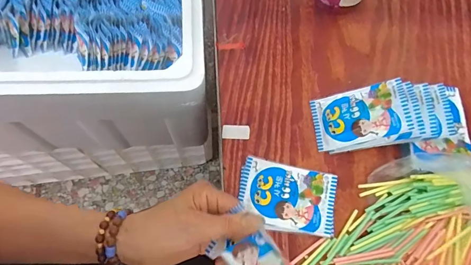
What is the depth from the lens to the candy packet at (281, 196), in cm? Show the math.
Edges: (238, 189), (333, 210)
Real span across the view ≈ 10.8 cm
Span in the image = √((333 − 238)² + (210 − 189)²) = 97 px
Focal length ≈ 330 px
Depth = focal length × real span / span in the image = 330 × 10.8 / 97 = 36.7 cm
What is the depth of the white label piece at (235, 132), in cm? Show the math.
Edges: (221, 131), (250, 132)
Real span across the view ≈ 3.4 cm
Span in the image = √((250 − 221)² + (132 − 131)²) = 29 px
Depth = focal length × real span / span in the image = 330 × 3.4 / 29 = 38.7 cm
